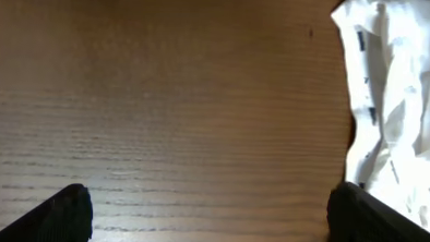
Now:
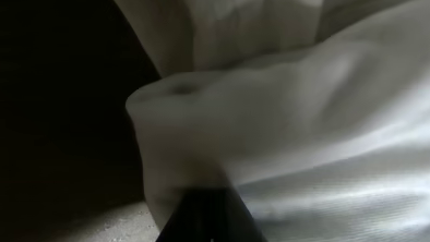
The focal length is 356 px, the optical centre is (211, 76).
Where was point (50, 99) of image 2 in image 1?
[313, 73]
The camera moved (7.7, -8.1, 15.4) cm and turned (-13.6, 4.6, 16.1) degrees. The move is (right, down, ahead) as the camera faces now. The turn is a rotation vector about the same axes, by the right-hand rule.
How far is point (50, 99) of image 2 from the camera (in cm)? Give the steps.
Match in image 1: (313, 73)
Lens distortion: small
Without the rotation = (313, 73) rotated by (13.6, -4.6, -16.1) degrees = (269, -37)
Disparity in x = 269 - 50 = 219 px
Pixels from centre = 269 - 211 = 58 px
Depth = (focal length * move right - pixels from centre * move ahead) / disparity = (356 * 7.7 - 58 * 15.4) / 219 = (2741.2 - 893.2) / 219 = 1848 / 219 = 8.4 cm
